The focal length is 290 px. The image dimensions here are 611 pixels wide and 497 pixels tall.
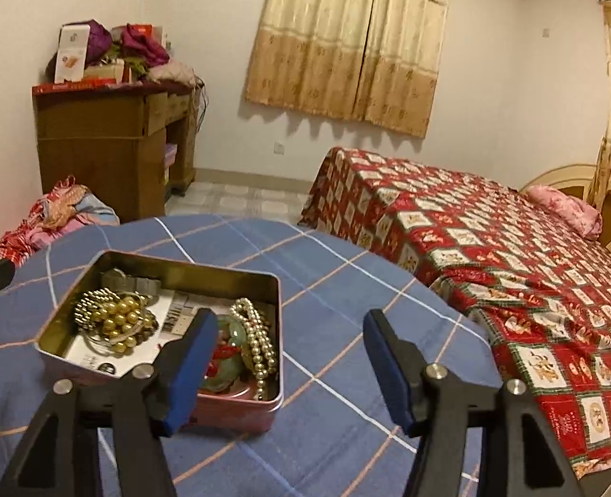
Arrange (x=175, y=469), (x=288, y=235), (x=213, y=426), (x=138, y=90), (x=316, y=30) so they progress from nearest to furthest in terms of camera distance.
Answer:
(x=175, y=469)
(x=213, y=426)
(x=288, y=235)
(x=138, y=90)
(x=316, y=30)

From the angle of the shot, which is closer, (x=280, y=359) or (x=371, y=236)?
(x=280, y=359)

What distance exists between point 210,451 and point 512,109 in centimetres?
325.3

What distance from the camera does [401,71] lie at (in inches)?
75.06

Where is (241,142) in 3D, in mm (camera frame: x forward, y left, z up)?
(2155, 497, 838)

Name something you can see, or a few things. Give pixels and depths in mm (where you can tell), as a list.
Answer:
- blue checked cloth (334,296): 359 mm
- red quilt (510,258): 559 mm
- red cord (227,353)
- small-bead chain (116,320)
- pink metal tin (182,265): 283 mm
- pearl necklace (258,339)

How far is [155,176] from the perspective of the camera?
1227 mm

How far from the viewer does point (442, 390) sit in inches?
2.56

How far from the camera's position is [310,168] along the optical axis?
2.352 meters

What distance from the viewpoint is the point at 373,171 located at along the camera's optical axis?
1.065 metres

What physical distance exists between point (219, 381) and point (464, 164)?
292.1cm

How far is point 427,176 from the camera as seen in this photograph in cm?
125.2

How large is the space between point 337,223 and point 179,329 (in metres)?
1.011

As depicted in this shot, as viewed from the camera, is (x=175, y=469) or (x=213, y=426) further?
(x=213, y=426)

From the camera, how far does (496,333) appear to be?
357 millimetres

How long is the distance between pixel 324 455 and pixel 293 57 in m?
2.242

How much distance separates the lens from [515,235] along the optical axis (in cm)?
78.3

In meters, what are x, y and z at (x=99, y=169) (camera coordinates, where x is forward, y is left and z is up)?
(0.977, 0.868, 0.330)
